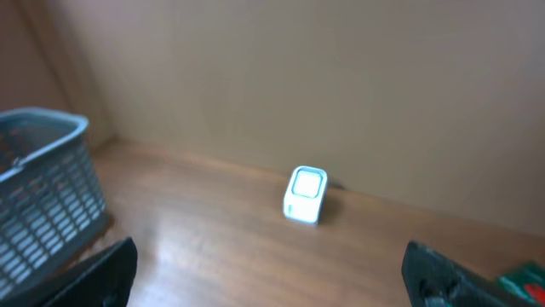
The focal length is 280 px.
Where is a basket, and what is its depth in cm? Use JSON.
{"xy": [54, 217], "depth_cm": 60.3}
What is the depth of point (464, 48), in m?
0.505
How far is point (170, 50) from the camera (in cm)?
77.6
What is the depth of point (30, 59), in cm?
82.5
